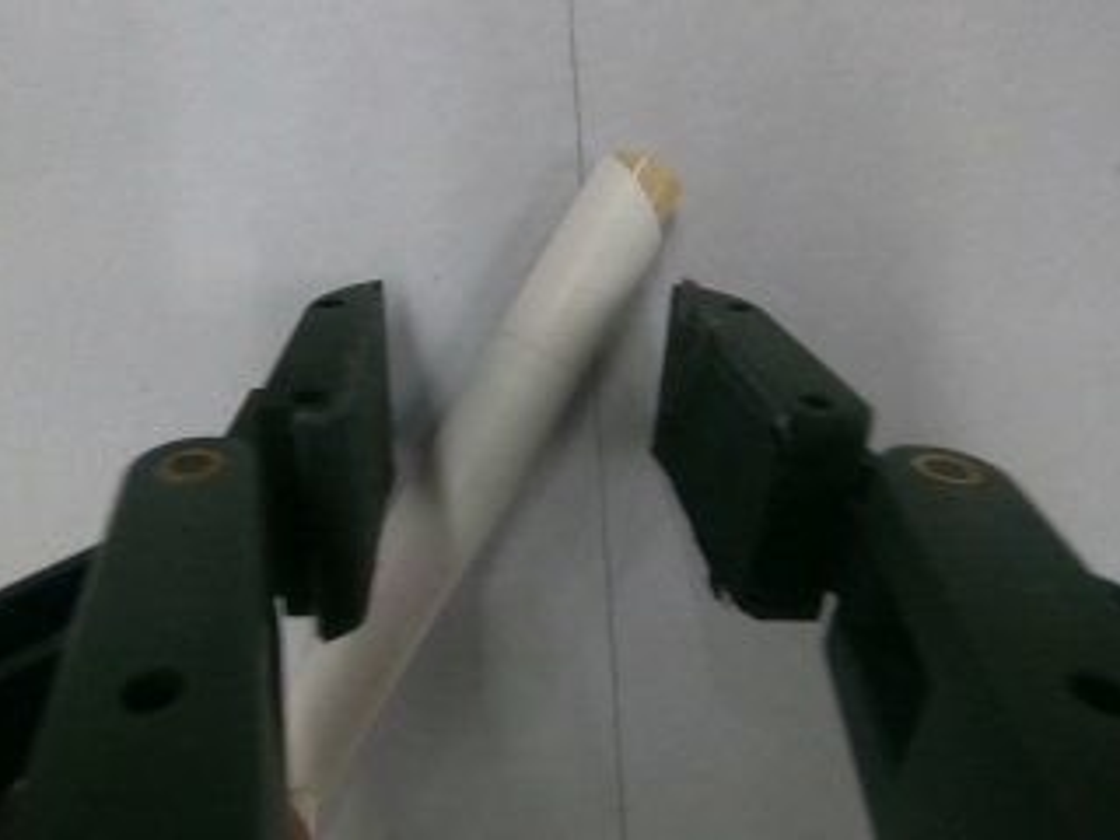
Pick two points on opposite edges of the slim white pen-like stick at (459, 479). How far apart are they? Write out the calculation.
Real span: about 1.2 cm
Edges: (424, 458), (503, 505)
Span in the image = sqrt((503 - 424)^2 + (505 - 458)^2) = 92 px
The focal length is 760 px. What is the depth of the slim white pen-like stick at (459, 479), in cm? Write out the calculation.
Depth = focal length * real span / span in the image = 760 * 1.2 / 92 = 9.9 cm
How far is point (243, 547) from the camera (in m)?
0.060
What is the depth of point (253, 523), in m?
0.063
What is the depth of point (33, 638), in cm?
6.4
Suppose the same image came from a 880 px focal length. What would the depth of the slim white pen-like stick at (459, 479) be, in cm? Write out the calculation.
Depth = focal length * real span / span in the image = 880 * 1.2 / 92 = 11.5 cm
